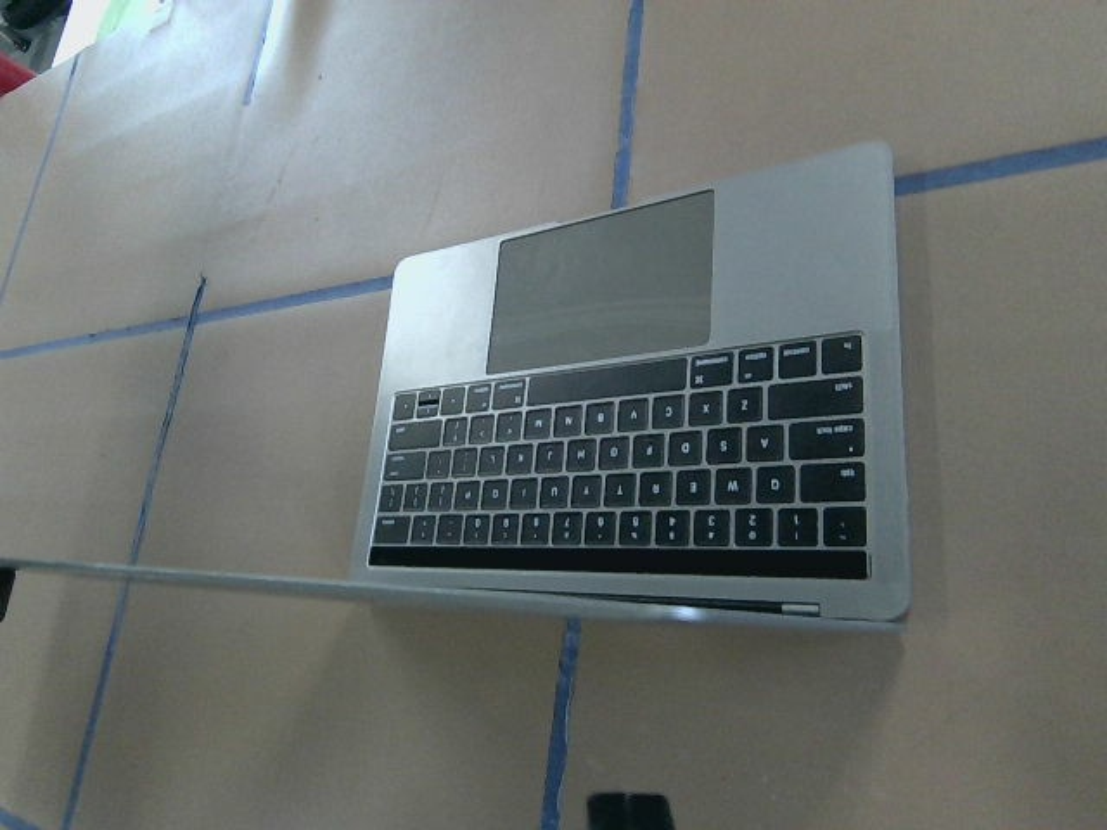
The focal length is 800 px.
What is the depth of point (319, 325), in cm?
56.1
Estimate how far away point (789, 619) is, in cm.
32.6
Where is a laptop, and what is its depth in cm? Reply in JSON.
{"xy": [640, 405], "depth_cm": 39.3}
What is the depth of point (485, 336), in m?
0.464
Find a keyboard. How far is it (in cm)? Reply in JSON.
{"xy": [704, 462], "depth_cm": 36.6}
